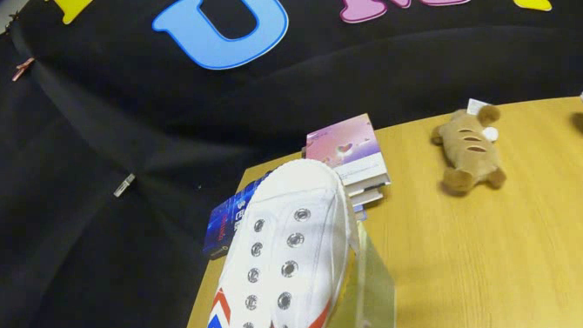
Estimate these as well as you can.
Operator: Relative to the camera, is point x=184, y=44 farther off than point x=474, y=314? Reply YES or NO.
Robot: YES
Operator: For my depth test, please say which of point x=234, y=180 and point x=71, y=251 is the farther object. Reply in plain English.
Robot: Point x=234, y=180, by depth.
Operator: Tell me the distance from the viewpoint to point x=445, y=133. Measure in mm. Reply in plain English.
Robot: I'd estimate 545 mm.
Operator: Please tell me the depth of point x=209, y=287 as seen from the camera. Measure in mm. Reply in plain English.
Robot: About 599 mm from the camera.
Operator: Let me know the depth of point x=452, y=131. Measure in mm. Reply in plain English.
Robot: It's roughly 525 mm from the lens.
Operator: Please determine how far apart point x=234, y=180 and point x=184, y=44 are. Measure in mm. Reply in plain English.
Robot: 611 mm
